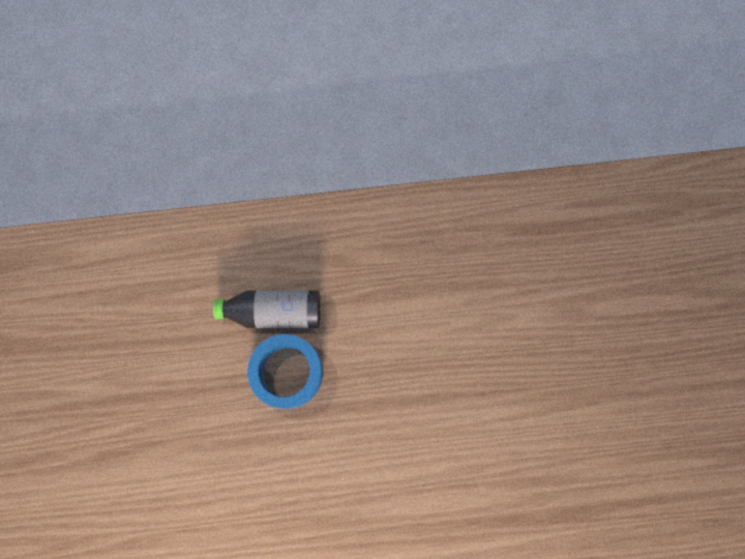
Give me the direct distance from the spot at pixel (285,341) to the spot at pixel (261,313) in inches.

About 2.1 inches

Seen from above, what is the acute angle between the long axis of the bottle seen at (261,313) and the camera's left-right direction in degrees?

About 0°

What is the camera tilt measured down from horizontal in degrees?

About 79°

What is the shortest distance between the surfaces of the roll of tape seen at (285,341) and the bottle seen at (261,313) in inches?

About 0.5 inches

